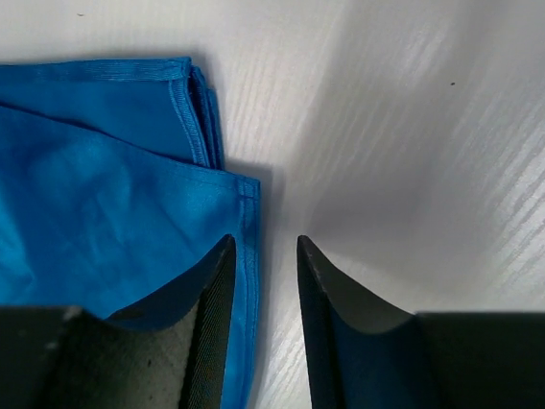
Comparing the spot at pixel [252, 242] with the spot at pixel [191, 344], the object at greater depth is the spot at pixel [252, 242].
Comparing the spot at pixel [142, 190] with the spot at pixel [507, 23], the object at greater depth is the spot at pixel [142, 190].
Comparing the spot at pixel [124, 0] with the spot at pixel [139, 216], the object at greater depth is the spot at pixel [139, 216].
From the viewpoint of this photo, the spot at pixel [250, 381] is 199mm away.
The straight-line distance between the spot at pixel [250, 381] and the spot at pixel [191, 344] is 148mm.
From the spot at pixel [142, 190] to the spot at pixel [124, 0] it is 83mm.
